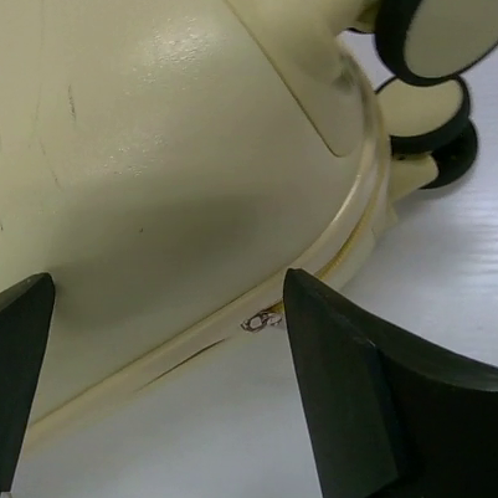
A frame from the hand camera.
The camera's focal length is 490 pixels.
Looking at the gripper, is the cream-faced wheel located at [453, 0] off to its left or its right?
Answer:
right
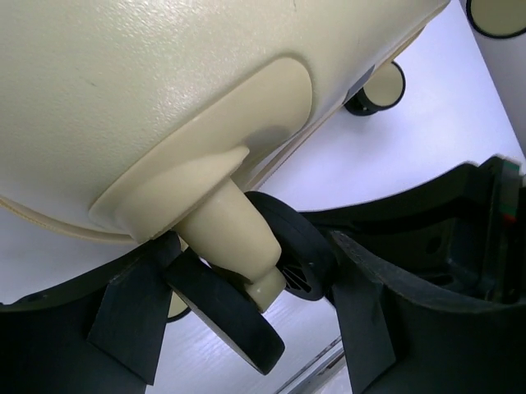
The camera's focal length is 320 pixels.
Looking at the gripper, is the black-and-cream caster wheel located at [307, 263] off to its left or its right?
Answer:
right
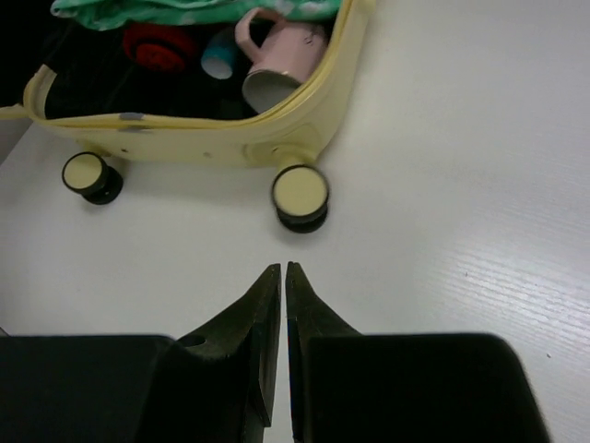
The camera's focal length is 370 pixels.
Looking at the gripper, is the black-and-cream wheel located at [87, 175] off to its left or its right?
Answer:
left
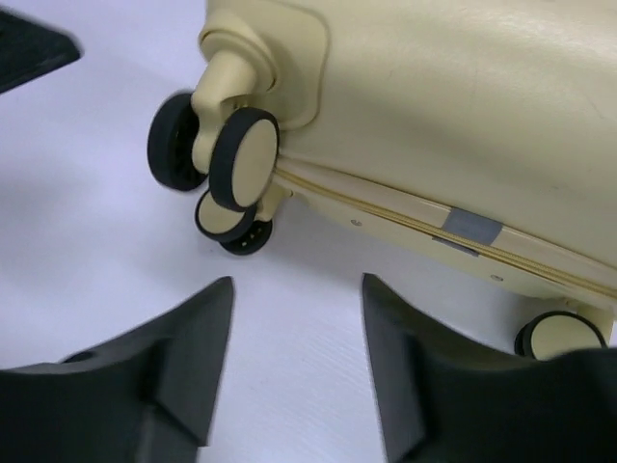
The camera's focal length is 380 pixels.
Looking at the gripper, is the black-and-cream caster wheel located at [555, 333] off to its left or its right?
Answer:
right
